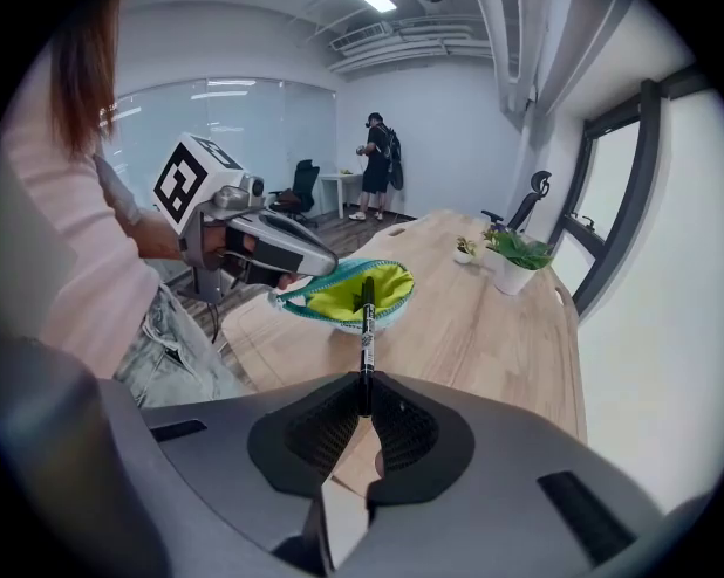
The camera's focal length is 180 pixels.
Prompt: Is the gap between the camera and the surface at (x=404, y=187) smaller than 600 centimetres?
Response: Yes.

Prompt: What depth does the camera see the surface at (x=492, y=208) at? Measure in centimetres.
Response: Close to 203.0 centimetres.

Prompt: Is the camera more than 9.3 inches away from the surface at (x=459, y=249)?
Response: Yes.

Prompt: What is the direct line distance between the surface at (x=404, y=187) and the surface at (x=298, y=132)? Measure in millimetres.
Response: I get 2045 millimetres.

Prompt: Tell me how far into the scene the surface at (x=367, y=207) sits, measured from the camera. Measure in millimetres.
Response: 3152 millimetres, roughly.

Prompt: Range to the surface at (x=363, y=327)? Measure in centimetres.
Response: It's 14.2 centimetres away.

